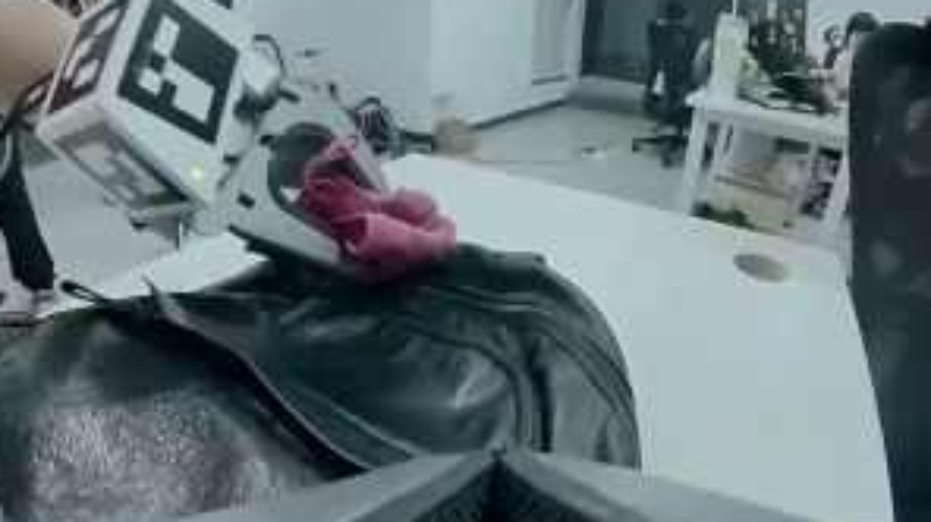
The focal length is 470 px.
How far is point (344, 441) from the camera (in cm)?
14.4
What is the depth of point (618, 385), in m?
0.203
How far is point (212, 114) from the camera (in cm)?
18.6
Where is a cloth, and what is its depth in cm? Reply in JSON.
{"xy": [397, 231], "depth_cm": 26.6}
